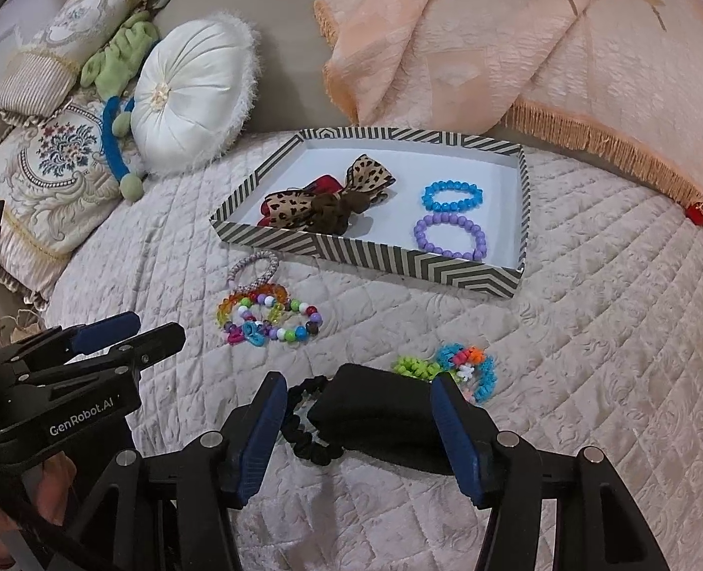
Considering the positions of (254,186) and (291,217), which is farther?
(254,186)

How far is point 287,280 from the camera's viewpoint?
0.951ft

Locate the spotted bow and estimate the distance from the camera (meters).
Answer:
[332,199], 0.290 meters

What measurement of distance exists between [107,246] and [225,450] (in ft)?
1.969

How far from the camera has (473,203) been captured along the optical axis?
30.3 cm

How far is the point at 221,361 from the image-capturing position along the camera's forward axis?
0.790ft

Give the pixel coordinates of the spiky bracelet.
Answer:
(466, 369)

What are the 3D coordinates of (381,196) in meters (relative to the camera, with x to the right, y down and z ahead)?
(0.034, -0.102, 0.339)

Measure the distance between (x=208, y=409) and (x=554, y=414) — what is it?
0.262m

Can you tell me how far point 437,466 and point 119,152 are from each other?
0.860 m

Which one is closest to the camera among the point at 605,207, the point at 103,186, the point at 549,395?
the point at 549,395

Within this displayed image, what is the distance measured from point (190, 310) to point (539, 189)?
0.422 meters

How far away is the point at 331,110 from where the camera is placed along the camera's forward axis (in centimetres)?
53.6

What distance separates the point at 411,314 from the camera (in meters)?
0.240

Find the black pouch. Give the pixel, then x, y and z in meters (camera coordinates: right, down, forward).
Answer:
(381, 411), at (0.016, 0.067, 0.152)

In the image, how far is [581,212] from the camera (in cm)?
27.7

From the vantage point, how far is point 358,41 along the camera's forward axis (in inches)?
14.26

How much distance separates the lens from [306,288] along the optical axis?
0.278m

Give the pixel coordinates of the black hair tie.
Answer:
(309,424)

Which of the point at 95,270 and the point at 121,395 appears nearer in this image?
the point at 121,395

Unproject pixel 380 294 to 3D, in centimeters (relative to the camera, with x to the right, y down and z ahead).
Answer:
(2.4, 0.8, 25.8)
